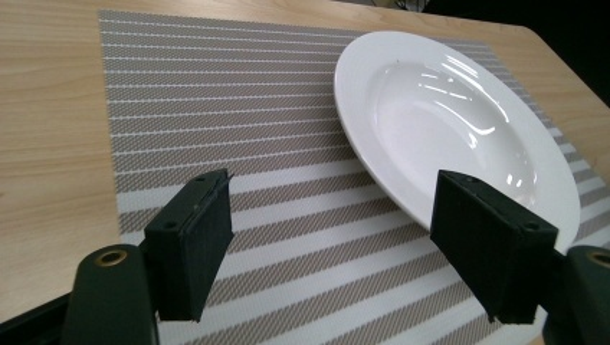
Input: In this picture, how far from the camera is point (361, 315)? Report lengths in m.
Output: ~0.171 m
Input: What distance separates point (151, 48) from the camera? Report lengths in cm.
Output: ~22.0 cm
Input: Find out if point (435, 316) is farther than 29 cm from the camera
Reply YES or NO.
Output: NO
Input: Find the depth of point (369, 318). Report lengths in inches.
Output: ~6.8 in
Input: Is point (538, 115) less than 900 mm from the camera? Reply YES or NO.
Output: YES
